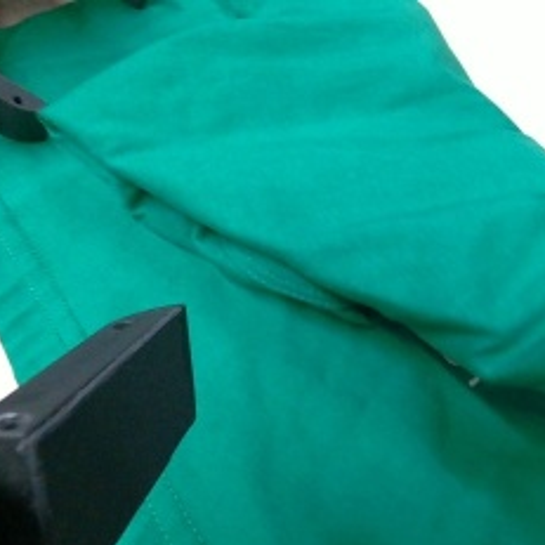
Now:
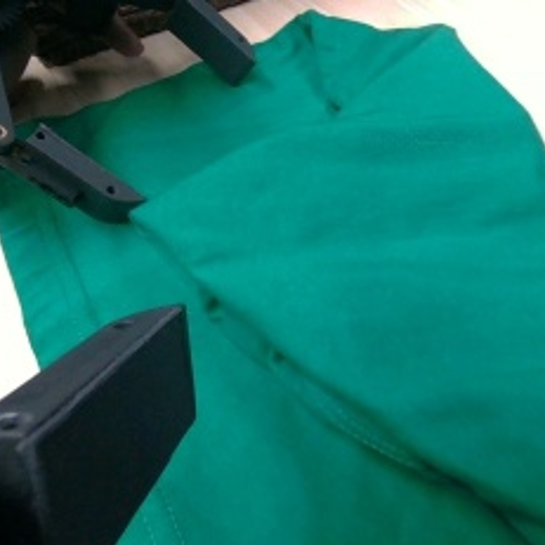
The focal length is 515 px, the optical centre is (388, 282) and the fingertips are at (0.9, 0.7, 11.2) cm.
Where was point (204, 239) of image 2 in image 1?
[116, 130]
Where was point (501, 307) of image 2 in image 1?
[404, 169]
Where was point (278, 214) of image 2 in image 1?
[189, 105]
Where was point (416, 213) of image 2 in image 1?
[323, 99]
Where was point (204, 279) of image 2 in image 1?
[118, 166]
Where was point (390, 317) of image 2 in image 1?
[301, 183]
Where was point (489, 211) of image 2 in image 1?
[392, 94]
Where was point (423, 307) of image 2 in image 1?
[332, 174]
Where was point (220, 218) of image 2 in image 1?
[130, 110]
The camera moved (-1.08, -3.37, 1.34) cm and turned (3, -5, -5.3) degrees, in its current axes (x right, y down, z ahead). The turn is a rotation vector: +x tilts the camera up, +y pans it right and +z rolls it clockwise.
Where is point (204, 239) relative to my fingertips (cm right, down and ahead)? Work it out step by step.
Same point in image 1: (116, 130)
Lens distortion: small
Without the rotation = (116, 130) rotated by (-3, 5, 5.3) degrees = (187, 143)
Parallax in y = 143 - 239 = -96 px
Pixels from centre = 143 - 282 = -139 px
Depth = (focal length · move down - pixels from centre · move ahead) / parallax = (515 · (-3.37) - (-139) · 1.34) / (-96) = (-1735.55 - (-186.26)) / (-96) = -1549.29 / (-96) = 16.1 cm
Right of the camera = (x - centre x) · depth / focal length = (204 - 388) · 16.1 / 515 = -5.8 cm
Down from the camera = (y - centre y) · depth / focal length = (239 - 282) · 16.1 / 515 = -1.3 cm
From the fingertips = (right, down, depth) - fingertips = (-5.8, -1.3, 16.1) - (0.9, 0.7, 11.2) = (-6.7, -2.0, 4.9) cm
Between the fingers? no
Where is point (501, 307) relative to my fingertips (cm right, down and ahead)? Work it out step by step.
Same point in image 1: (404, 169)
Lens distortion: small
Without the rotation = (404, 169) rotated by (-3, 5, 5.3) degrees = (458, 200)
Parallax in y = 200 - 307 = -107 px
Pixels from centre = 200 - 282 = -82 px
Depth = (focal length · move down - pixels from centre · move ahead) / parallax = (515 · (-3.37) - (-82) · 1.34) / (-107) = (-1735.55 - (-109.88)) / (-107) = -1625.67 / (-107) = 15.2 cm
Right of the camera = (x - centre x) · depth / focal length = (501 - 388) · 15.2 / 515 = 3.3 cm
Down from the camera = (y - centre y) · depth / focal length = (307 - 282) · 15.2 / 515 = 0.7 cm
From the fingertips = (right, down, depth) - fingertips = (3.3, 0.7, 15.2) - (0.9, 0.7, 11.2) = (2.4, 0.0, 4.0) cm
Between the fingers? no
